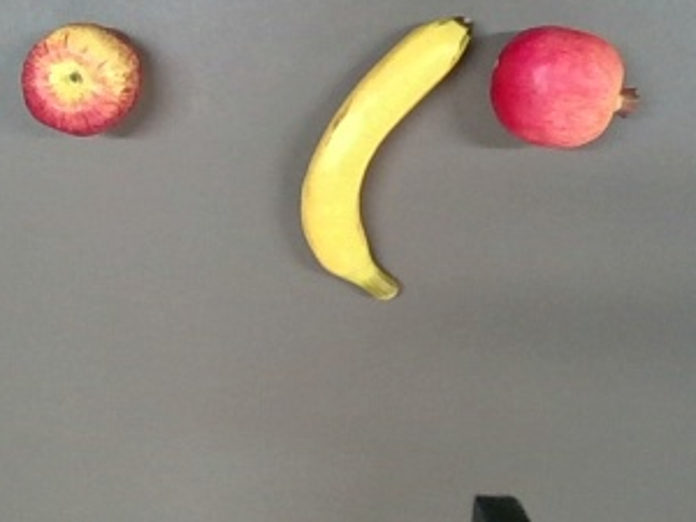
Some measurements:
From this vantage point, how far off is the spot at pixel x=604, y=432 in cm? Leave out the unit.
65.7
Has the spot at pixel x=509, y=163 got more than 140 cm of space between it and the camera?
No
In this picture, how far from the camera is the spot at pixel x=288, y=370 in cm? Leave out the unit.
64.7
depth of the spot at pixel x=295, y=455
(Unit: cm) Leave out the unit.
66.1
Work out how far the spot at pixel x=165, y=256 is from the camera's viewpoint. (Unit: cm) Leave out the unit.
62.8
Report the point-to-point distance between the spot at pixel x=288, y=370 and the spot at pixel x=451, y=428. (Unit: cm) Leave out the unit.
12.2
